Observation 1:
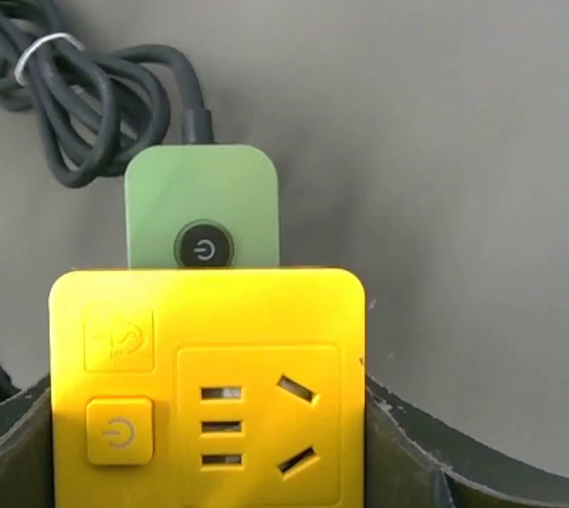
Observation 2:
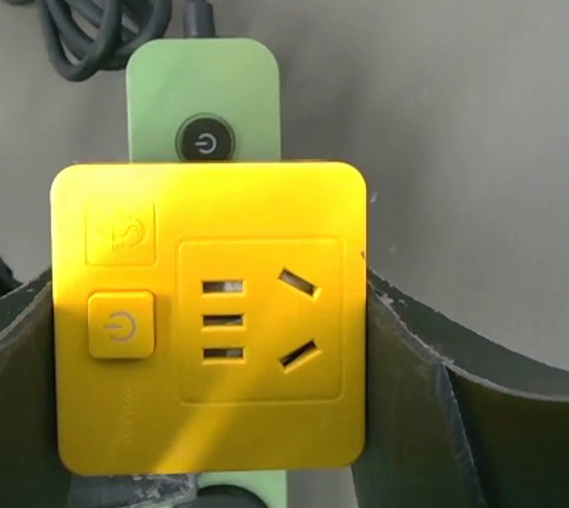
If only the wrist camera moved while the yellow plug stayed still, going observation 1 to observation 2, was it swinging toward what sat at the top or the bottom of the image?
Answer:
The bottom
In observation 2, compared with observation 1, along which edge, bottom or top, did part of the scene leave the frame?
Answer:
Top
